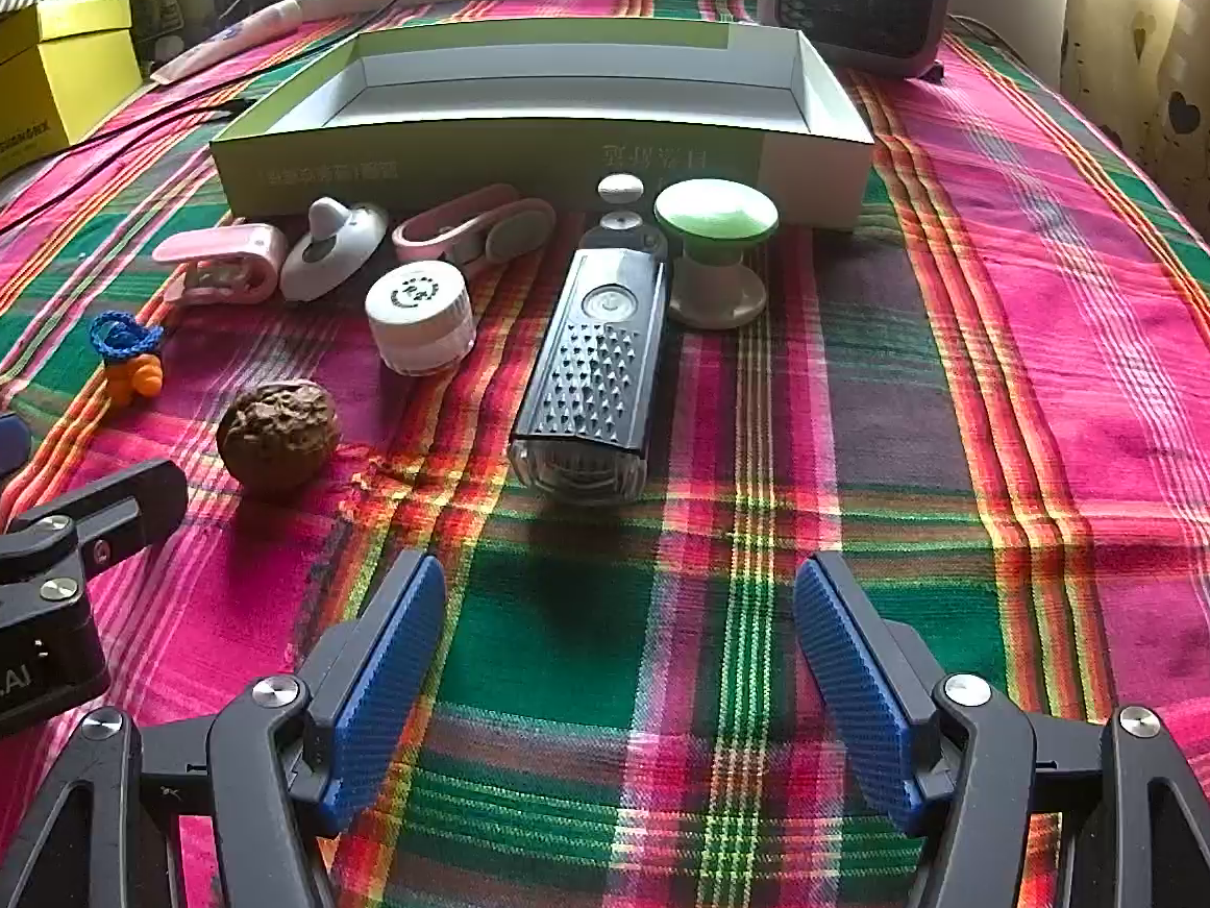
1. To slide the white jar at (x=419, y=320) away from the centre of the photo, which side of it should you push on, left or right?
right
2. Which piece, right or left, would the white jar at (x=419, y=320) land in if the picture were sliced top to bottom at a point between the green-topped knob at (x=713, y=247) and the white jar at (x=419, y=320)?
left
3. When shrinking the frame from the left edge only, which survives the crop longest, the blue-and-orange knotted toy at (x=129, y=352) or the green-topped knob at (x=713, y=247)?
the green-topped knob
